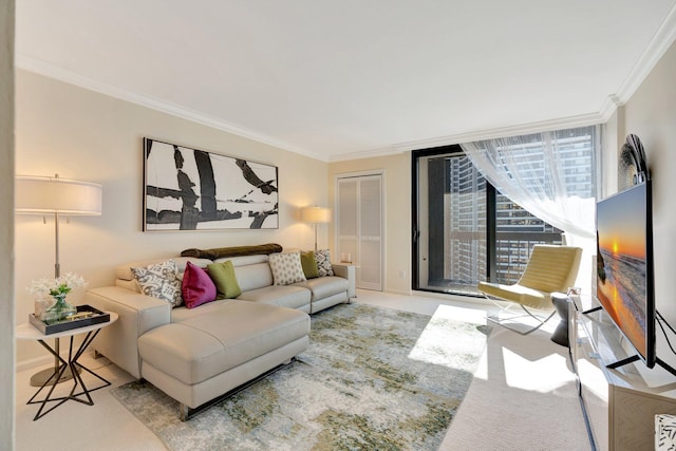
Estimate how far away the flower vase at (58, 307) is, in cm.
202.3
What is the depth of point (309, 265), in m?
4.246
